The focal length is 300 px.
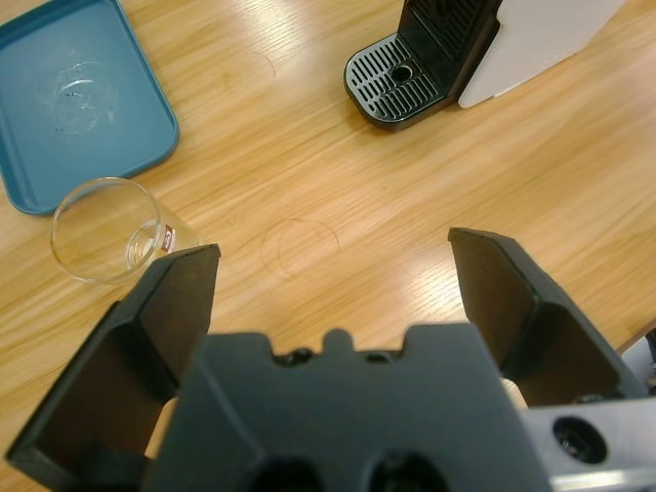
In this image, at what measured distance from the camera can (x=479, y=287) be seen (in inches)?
3.97

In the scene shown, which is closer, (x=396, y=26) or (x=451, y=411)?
(x=451, y=411)

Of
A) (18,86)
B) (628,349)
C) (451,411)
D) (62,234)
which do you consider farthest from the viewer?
(18,86)

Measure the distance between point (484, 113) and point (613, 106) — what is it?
151 mm

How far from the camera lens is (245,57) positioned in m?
0.32

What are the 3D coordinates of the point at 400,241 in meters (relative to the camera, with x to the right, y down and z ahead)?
(0.063, -0.024, 0.293)

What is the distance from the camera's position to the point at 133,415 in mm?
72

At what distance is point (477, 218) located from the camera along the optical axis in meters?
0.30

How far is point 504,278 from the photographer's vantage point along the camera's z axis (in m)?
0.09

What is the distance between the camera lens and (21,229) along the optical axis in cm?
28.2

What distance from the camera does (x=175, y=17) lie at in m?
0.33

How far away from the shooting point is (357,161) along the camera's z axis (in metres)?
0.30

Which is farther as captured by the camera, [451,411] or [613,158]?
[613,158]

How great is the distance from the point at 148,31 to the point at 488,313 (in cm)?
43.3

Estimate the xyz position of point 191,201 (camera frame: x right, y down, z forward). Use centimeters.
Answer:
(-13.9, -6.2, 29.3)

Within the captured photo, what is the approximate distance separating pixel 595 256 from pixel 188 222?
1.298 feet

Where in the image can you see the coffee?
(147, 246)

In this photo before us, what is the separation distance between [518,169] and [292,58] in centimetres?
26.2
